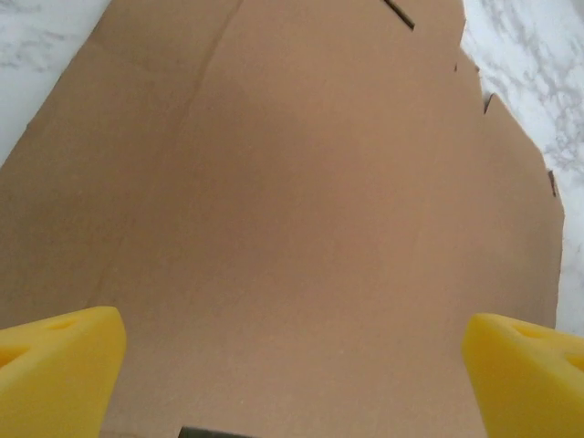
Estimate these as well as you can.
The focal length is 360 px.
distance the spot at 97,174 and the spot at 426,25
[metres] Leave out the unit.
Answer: 0.272
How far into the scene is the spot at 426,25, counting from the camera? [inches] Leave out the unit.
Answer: 11.2
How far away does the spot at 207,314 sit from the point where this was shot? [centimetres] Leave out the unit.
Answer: 16.3
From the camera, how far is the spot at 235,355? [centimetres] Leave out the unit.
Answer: 16.8
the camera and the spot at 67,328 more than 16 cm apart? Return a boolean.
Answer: false
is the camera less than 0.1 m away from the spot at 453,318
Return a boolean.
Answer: false
